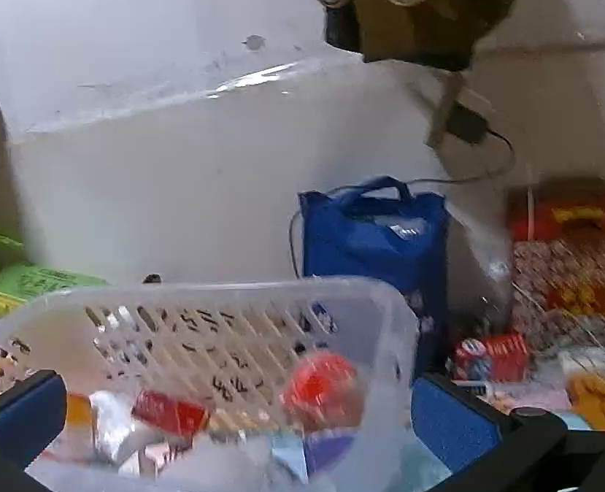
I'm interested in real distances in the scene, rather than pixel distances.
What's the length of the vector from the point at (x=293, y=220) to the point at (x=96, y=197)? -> 42.7 cm
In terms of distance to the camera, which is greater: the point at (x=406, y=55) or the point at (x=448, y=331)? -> the point at (x=448, y=331)
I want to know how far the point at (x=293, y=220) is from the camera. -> 103.2 cm
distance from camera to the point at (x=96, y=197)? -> 109.8 cm
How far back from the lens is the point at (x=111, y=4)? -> 94.9 cm
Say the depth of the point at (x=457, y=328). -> 100.2 cm
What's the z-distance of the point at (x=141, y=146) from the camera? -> 103.9 cm
